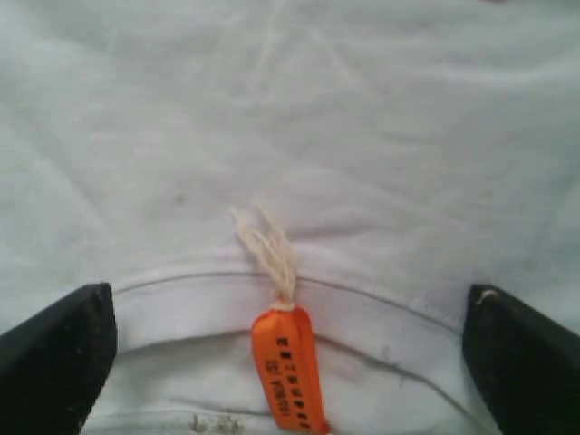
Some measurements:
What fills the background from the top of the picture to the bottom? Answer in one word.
Fabric
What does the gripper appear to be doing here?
It seems to be reaching for a small tag with a string on its end.
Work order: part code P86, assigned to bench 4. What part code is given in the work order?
The part code in the work order is P86.
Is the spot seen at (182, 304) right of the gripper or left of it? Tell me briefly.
From what I can see, left.
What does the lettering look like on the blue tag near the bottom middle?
The tag near the bottom middle is orange rather than blue, and its lettering is dark.
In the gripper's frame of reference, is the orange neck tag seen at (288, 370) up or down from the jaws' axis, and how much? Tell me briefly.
I'd say 0.6in down.
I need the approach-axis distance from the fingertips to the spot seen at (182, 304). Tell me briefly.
0.6in from the fingertips.
